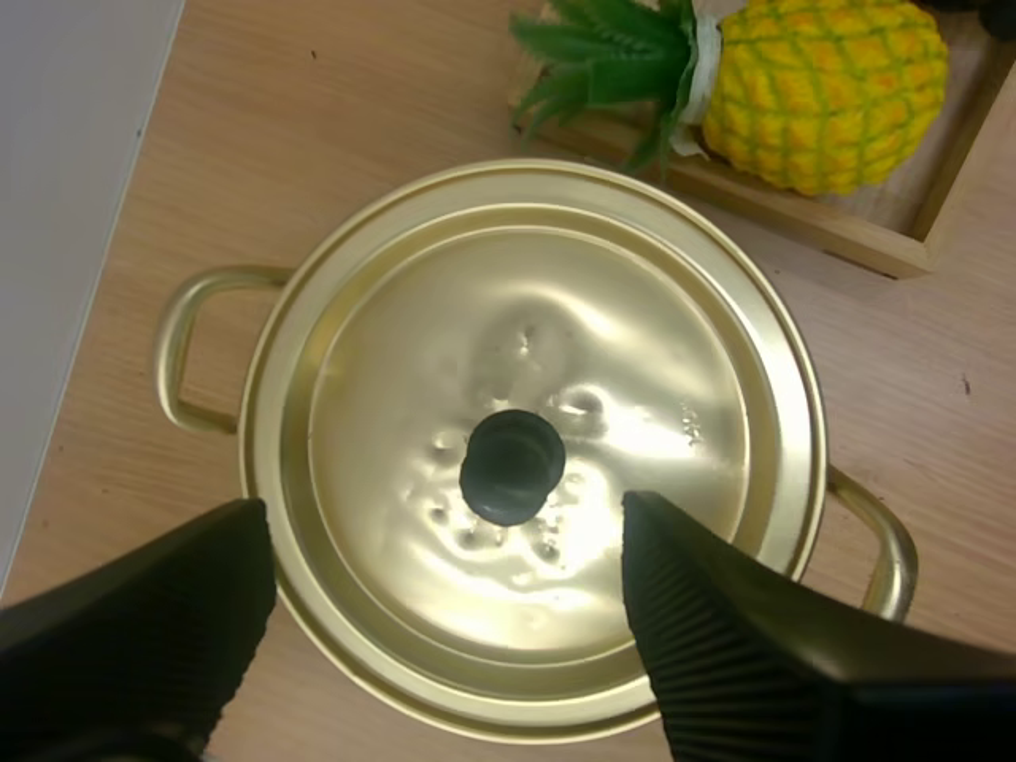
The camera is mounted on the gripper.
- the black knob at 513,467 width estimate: 2.5 centimetres
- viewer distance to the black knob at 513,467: 15.4 centimetres
